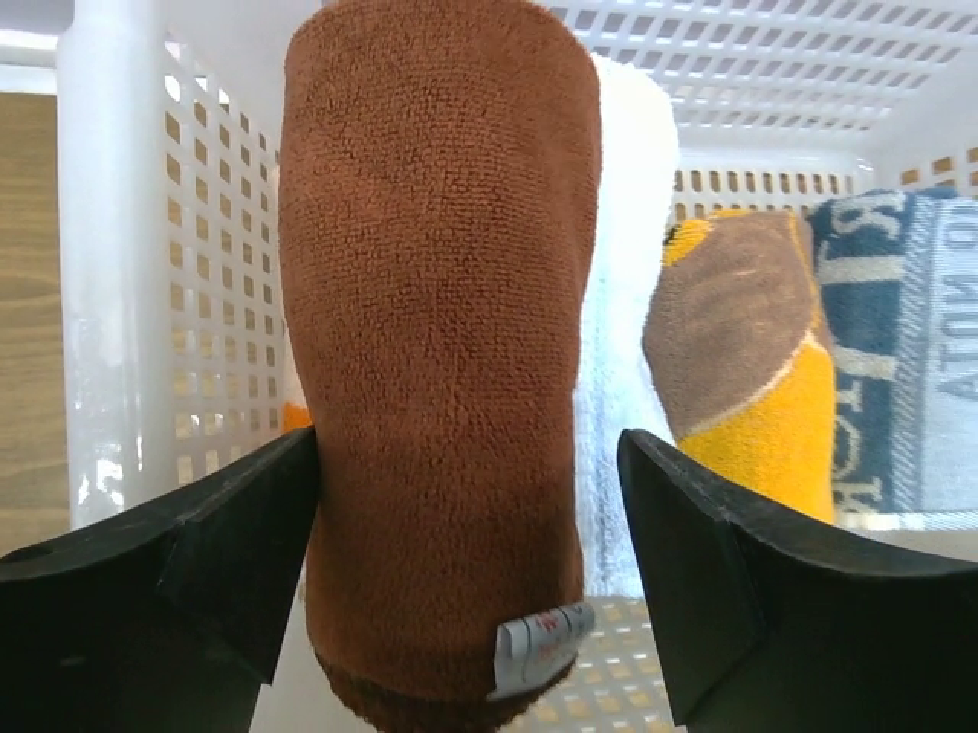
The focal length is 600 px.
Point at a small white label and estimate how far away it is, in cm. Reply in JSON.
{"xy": [538, 645], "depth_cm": 11.3}
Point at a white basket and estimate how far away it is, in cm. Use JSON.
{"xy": [810, 100], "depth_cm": 24.7}
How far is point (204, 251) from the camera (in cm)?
15.2
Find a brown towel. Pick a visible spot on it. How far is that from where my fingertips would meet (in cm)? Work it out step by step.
Where the fingertips would meet: pixel (469, 440), depth ≈ 14.9 cm
Brown towel: pixel (443, 136), depth ≈ 11.7 cm
Ahead = object depth - fingertip depth = 11.7 - 14.9 = -3.2 cm
Right of the fingertips ≈ -0.4 cm
Down from the fingertips ≈ -6.3 cm
Total distance = √(ahead² + right² + down²) = √((-3.2)² + (-0.4)² + (-6.3)²) = 7.1 cm
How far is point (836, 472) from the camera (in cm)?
23.2
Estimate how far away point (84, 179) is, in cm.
12.5
